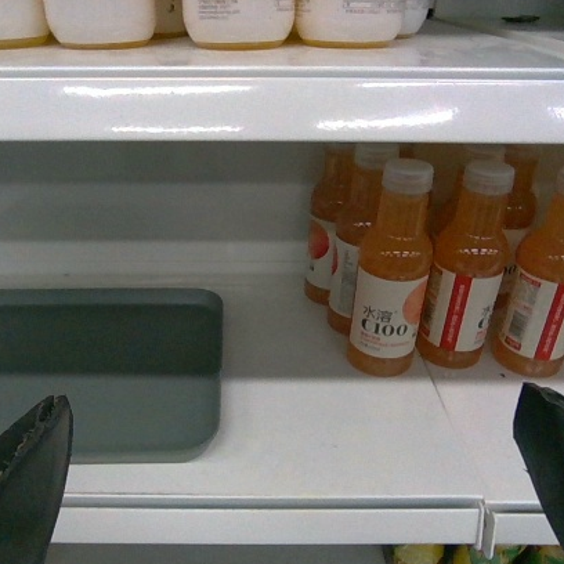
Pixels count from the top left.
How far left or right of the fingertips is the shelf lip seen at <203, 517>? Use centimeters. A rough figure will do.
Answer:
Roughly 4 cm to the left for the shelf lip seen at <203, 517>.
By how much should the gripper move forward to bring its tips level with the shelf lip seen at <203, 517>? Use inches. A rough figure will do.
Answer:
The shelf lip seen at <203, 517>: 7 in.
